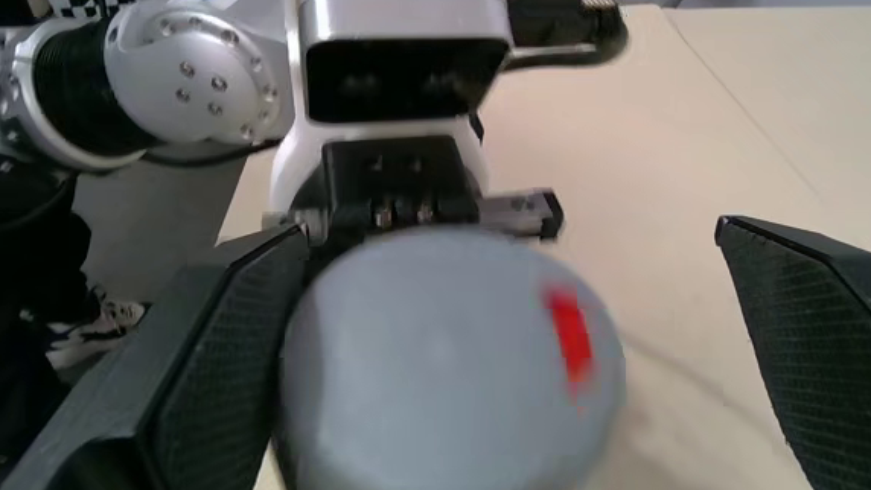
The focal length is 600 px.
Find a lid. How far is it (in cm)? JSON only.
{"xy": [434, 384], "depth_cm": 7.5}
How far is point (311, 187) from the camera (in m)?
0.160
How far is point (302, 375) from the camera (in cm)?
7.9
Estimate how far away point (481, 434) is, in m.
0.070
